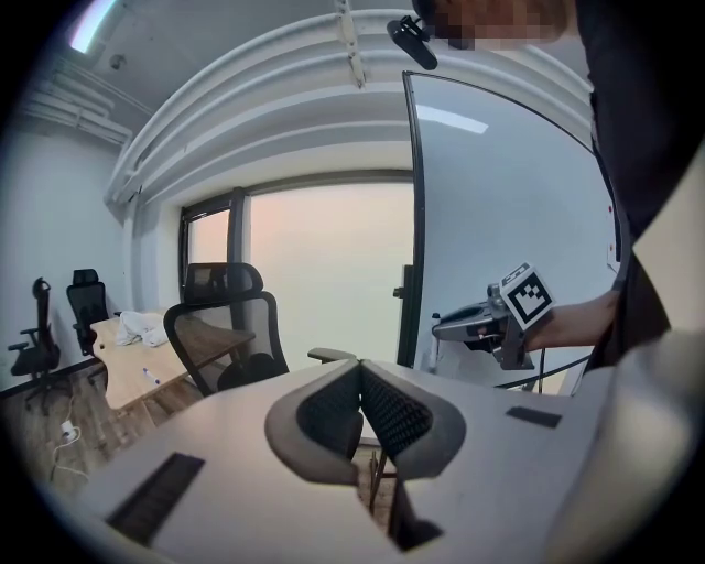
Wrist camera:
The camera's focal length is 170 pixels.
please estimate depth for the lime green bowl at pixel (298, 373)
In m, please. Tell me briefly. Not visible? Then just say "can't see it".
can't see it
